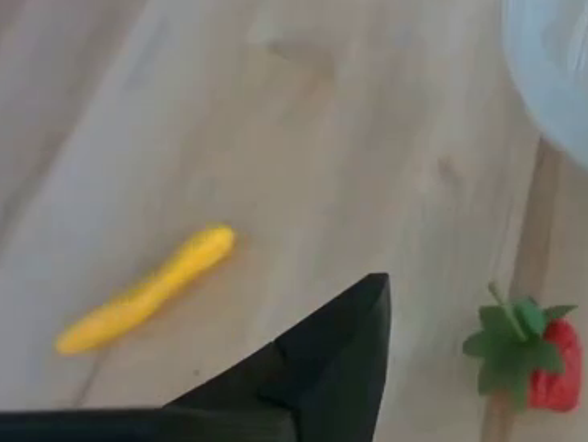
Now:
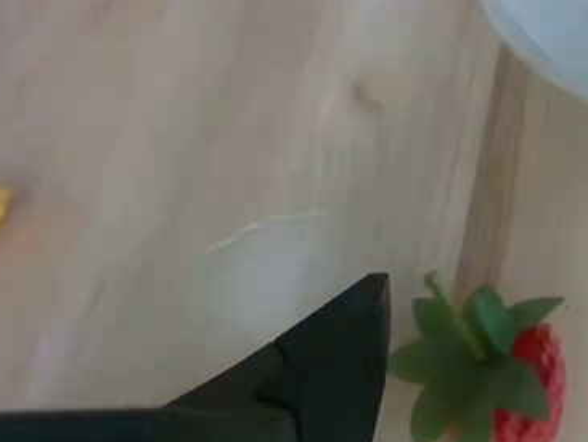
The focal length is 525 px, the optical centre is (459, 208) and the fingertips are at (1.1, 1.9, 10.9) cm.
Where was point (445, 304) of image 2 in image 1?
[502, 306]
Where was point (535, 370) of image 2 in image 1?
[559, 350]
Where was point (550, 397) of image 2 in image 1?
[570, 371]
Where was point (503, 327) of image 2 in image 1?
[538, 321]
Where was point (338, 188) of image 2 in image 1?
[431, 232]
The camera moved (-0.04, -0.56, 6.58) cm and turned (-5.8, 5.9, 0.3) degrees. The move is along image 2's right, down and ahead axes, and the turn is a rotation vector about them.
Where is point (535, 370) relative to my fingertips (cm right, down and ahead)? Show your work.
Match in image 1: (559, 350)
Lens distortion: small
Corrected for the turn = (559, 350) rotated by (5.8, -5.9, -0.3) degrees = (503, 292)
Parallax in y = 292 - 370 = -78 px
Pixels from centre = 292 - 208 = 84 px
Depth = (focal length * move down - pixels from centre * move ahead) / parallax = (525 * (-0.56) - 84 * 6.58) / (-78) = (-294 - 552.72) / (-78) = -846.72 / (-78) = 10.9 cm
Right of the camera = (x - centre x) * depth / focal length = (535 - 459) * 10.9 / 525 = 1.6 cm
Down from the camera = (y - centre y) * depth / focal length = (370 - 208) * 10.9 / 525 = 3.4 cm
Offset = (right, down, depth) - fingertips = (1.6, 3.4, 10.9) - (1.1, 1.9, 10.9) = (0.5, 1.5, 0.0) cm
Would closing now pinch that exact spot? maybe
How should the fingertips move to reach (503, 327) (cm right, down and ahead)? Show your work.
Match in image 1: (538, 321)
Lens distortion: small
Corrected for the turn = (538, 321) rotated by (5.8, -5.9, -0.3) degrees = (483, 265)
Parallax in y = 265 - 327 = -62 px
Pixels from centre = 265 - 208 = 57 px
Depth = (focal length * move down - pixels from centre * move ahead) / parallax = (525 * (-0.56) - 57 * 6.58) / (-62) = (-294 - 375.06) / (-62) = -669.06 / (-62) = 10.8 cm
Right of the camera = (x - centre x) * depth / focal length = (503 - 459) * 10.8 / 525 = 0.9 cm
Down from the camera = (y - centre y) * depth / focal length = (327 - 208) * 10.8 / 525 = 2.4 cm
Offset = (right, down, depth) - fingertips = (0.9, 2.4, 10.8) - (1.1, 1.9, 10.9) = (-0.2, 0.5, -0.1) cm
Would closing now pinch that exact spot? yes
